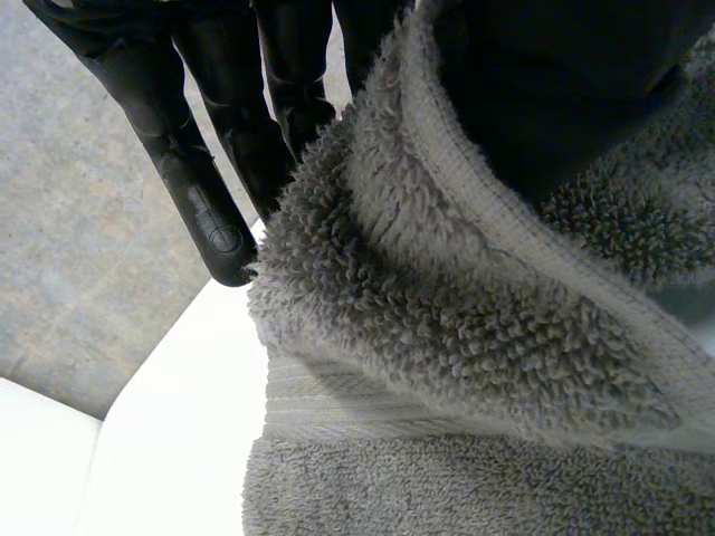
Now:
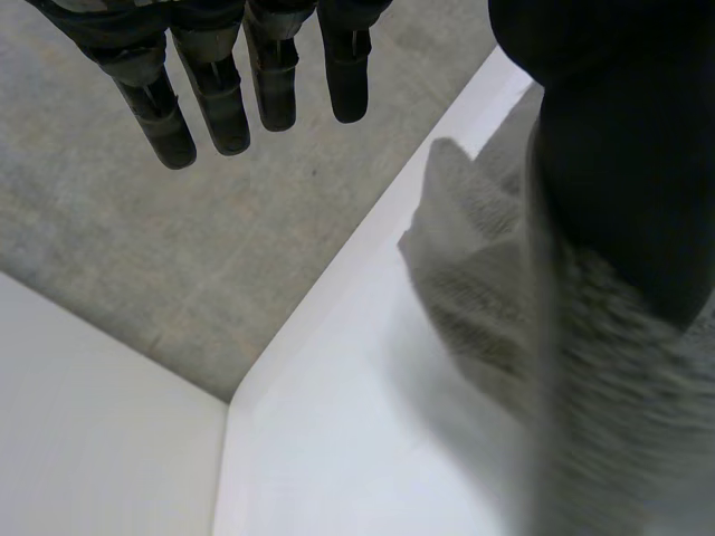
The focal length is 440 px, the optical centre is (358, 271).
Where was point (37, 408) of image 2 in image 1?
out of view
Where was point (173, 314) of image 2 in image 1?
[40, 334]
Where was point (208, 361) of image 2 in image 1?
[81, 379]
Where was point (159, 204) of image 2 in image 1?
[20, 224]
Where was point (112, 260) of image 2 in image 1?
out of view
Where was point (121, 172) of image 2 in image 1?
out of view
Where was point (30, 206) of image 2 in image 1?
out of view
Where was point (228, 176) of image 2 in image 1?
[99, 197]
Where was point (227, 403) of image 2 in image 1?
[101, 420]
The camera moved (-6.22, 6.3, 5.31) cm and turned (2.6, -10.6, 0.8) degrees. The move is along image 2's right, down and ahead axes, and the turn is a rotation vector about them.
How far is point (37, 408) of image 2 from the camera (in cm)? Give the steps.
In image 1: out of view, so can't triangulate
Depth ≈ 41.7 cm
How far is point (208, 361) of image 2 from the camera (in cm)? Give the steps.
In image 1: (81, 379)
Lens distortion: small
With the camera's turn undone = (81, 379) rotated by (-2.6, 10.6, -0.8) degrees = (183, 393)
Parallax in y = 393 - 361 = 32 px
Pixels from centre = 393 - 271 = 122 px
Depth = (focal length · move down - pixels from centre · move ahead) / parallax = (440 · 6.3 - 122 · 5.31) / 32 = (2772 - 647.82) / 32 = 2124.18 / 32 = 66.4 cm
